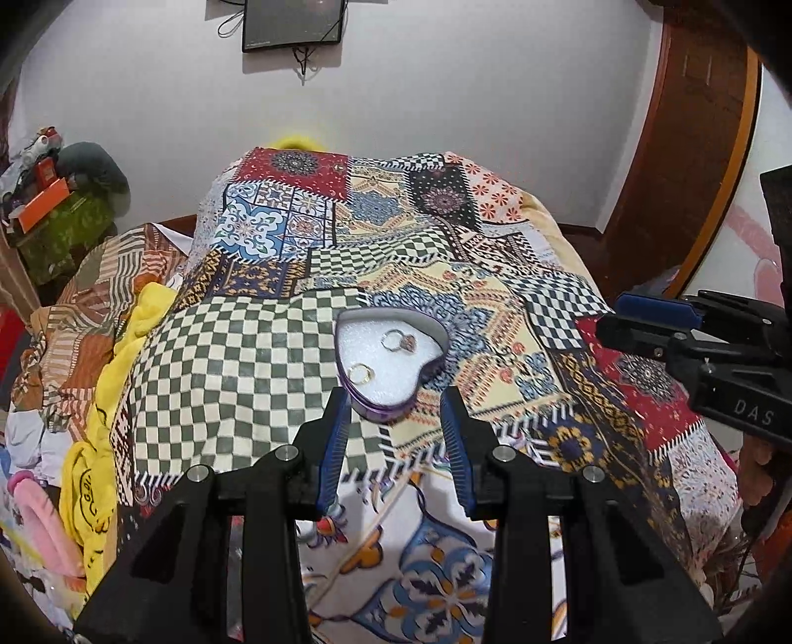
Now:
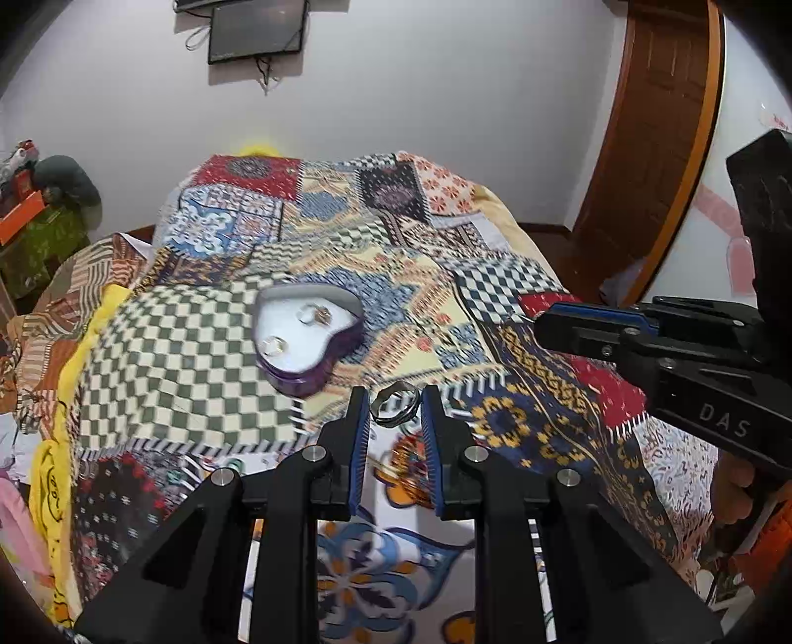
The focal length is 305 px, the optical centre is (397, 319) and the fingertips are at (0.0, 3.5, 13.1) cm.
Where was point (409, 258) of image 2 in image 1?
[478, 279]
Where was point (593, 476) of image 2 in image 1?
[640, 498]
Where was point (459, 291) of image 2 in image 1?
[528, 317]
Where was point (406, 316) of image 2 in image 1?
[486, 345]
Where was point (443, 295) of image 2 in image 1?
[517, 323]
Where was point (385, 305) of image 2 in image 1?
[462, 330]
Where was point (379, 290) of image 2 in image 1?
[452, 311]
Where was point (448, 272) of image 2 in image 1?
[518, 297]
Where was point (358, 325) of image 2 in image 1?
[442, 353]
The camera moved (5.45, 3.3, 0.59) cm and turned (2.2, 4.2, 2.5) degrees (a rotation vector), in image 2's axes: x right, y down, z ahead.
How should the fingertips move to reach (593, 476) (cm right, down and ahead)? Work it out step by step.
Match in image 1: (640, 498)
Lens distortion: too large to triangulate
Estimated depth ≈ 14.3 cm
Right of the camera ≈ 12.4 cm
Down from the camera ≈ 9.9 cm
From the fingertips = (right, down, depth) - fingertips = (12.4, 9.9, 14.3) - (0.0, 3.5, 13.1) = (12.4, 6.4, 1.2) cm
Between the fingers? no
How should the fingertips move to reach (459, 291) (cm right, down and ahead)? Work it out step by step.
Match in image 1: (528, 317)
Lens distortion: too large to triangulate
Estimated depth ≈ 30.9 cm
Right of the camera = (x - centre x) · depth / focal length = (459 - 397) · 30.9 / 305 = 6.3 cm
Down from the camera = (y - centre y) · depth / focal length = (291 - 319) · 30.9 / 305 = -2.8 cm
From the fingertips = (right, down, depth) - fingertips = (6.3, -2.8, 30.9) - (0.0, 3.5, 13.1) = (6.3, -6.3, 17.8) cm
Between the fingers? no
